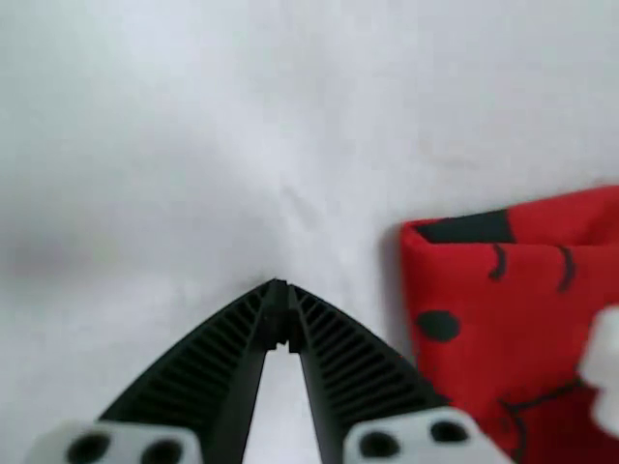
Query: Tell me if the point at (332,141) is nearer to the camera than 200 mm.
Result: Yes
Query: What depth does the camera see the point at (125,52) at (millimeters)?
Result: 101 mm
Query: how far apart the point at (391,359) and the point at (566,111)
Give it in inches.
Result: 3.0 in
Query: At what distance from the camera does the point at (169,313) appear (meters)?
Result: 0.128 m
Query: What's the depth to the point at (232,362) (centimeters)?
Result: 9.5 cm
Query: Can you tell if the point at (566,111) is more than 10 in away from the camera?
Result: No
